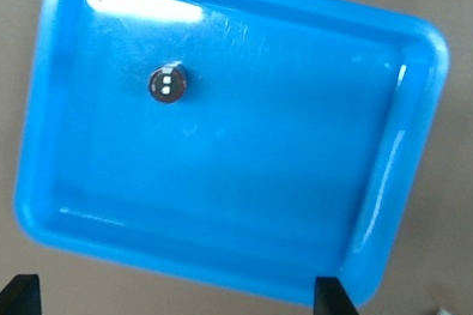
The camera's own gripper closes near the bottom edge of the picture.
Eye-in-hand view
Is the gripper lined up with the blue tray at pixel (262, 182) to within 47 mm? no
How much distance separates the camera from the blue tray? 430 mm
